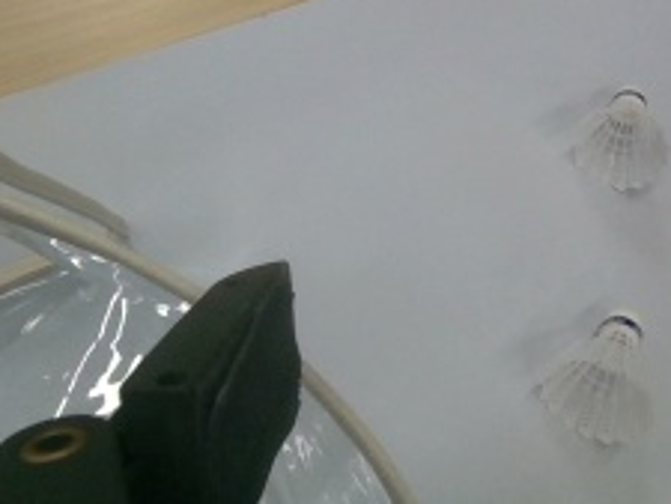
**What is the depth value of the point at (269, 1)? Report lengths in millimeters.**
Approx. 464 millimeters

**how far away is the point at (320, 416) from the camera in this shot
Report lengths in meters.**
Approx. 0.341 meters

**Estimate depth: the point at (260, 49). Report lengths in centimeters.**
Approx. 41.9 centimeters

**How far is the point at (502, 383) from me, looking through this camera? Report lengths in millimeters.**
Approx. 367 millimeters

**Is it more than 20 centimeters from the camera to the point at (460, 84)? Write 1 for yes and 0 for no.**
1

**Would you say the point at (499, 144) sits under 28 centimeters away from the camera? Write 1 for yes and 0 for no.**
0

